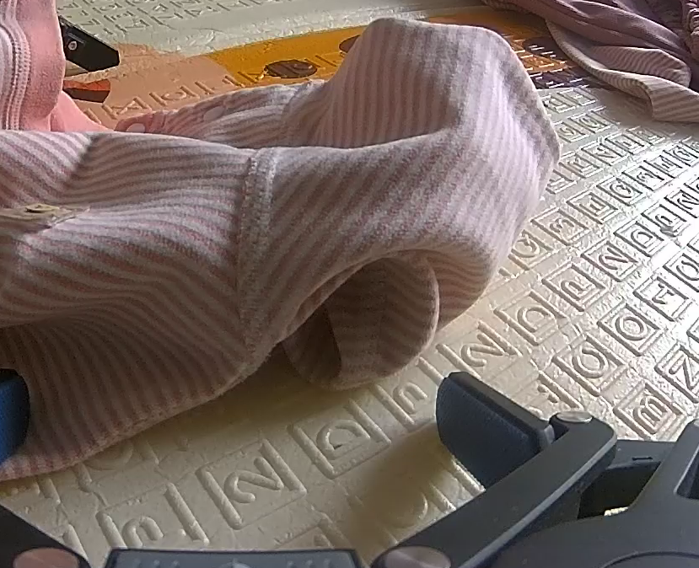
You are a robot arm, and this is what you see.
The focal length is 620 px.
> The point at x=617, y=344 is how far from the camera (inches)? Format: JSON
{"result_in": 7.4}
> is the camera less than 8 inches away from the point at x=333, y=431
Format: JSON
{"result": true}
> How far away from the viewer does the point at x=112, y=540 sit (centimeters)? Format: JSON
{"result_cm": 12.2}
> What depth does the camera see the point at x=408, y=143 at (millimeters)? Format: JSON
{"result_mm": 147}
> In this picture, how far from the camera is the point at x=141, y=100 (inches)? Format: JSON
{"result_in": 11.2}
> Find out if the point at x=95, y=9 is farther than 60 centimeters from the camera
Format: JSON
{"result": false}
